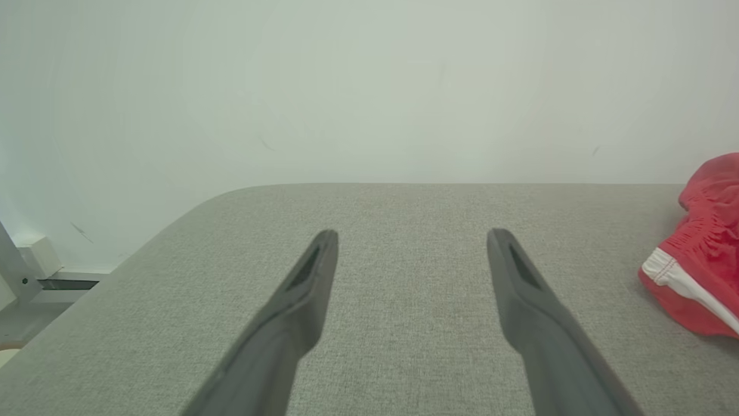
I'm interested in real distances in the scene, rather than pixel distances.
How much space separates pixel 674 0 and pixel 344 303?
25.69 inches

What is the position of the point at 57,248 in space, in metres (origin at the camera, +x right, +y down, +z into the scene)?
(-0.699, 0.091, 0.853)

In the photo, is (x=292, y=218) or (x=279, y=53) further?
(x=279, y=53)

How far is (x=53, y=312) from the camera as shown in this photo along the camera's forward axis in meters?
0.803

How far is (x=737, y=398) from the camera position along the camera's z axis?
17.5 centimetres

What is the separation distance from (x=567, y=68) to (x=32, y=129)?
988mm

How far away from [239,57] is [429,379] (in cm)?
60.6

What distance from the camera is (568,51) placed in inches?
21.66

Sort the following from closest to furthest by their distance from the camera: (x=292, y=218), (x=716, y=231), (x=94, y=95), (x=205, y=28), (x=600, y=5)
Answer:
(x=716, y=231) < (x=292, y=218) < (x=600, y=5) < (x=205, y=28) < (x=94, y=95)

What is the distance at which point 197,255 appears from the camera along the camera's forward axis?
1.244 ft

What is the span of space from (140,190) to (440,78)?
0.622 metres

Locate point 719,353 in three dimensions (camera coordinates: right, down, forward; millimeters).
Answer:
(228, 94, 200)

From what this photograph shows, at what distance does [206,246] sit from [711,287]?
43.5cm

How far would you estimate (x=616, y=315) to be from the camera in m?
0.237

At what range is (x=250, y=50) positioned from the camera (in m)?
0.631

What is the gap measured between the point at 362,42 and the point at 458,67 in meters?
0.159

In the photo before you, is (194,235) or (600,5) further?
(600,5)

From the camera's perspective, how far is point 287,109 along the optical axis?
25.89 inches

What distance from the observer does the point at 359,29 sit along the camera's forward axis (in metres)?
0.593

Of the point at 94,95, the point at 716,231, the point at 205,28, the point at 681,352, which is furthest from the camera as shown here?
the point at 94,95

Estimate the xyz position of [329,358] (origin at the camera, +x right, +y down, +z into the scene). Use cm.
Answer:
(-2.6, 10.0, 23.8)

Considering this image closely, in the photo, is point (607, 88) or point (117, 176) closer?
point (607, 88)

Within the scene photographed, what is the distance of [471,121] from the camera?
2.018ft
